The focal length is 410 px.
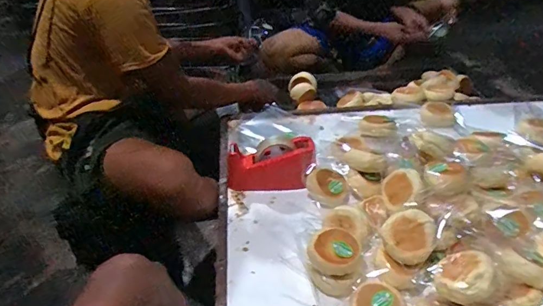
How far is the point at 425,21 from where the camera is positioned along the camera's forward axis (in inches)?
57.59

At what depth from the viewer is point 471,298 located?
0.60 meters

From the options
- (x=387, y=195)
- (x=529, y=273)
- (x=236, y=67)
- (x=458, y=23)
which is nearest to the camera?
(x=529, y=273)

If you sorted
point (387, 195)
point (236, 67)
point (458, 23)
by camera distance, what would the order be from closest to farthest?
point (387, 195) → point (236, 67) → point (458, 23)

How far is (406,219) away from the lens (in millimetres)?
721

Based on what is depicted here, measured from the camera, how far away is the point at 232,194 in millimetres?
926

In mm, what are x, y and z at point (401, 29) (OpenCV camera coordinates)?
(463, -439, 1482)

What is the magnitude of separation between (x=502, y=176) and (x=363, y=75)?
0.77 m

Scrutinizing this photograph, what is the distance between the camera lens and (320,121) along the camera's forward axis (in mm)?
1155

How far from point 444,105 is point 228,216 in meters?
0.70

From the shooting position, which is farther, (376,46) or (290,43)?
(376,46)

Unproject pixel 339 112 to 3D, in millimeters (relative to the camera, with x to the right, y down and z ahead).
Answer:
(194, -115, 1174)

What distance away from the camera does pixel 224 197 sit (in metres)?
0.91

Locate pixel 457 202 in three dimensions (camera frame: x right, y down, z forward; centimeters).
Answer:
(33.5, 8.9, 74.2)

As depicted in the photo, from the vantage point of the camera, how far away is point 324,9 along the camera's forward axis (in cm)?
142.2

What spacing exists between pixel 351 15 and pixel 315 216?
2.949 ft

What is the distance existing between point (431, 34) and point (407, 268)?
103.9 centimetres

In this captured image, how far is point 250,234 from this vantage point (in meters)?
0.84

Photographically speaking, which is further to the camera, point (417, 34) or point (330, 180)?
point (417, 34)

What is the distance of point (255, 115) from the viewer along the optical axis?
1159 millimetres

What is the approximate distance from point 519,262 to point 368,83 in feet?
3.23

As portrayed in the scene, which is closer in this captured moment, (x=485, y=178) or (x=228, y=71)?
(x=485, y=178)

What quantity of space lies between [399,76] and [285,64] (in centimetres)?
47.2
